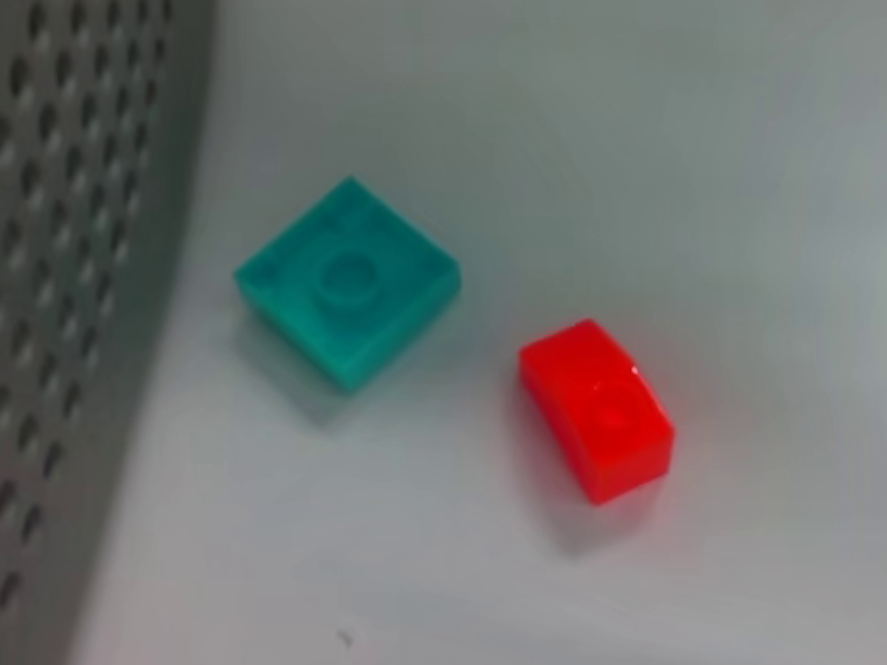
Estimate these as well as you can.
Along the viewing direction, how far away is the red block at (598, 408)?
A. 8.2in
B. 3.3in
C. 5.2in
A
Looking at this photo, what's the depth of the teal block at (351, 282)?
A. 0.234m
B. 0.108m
A
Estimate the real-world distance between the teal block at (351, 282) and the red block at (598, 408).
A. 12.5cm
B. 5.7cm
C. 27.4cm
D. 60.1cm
B
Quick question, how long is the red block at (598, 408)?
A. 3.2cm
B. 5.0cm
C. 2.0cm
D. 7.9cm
A
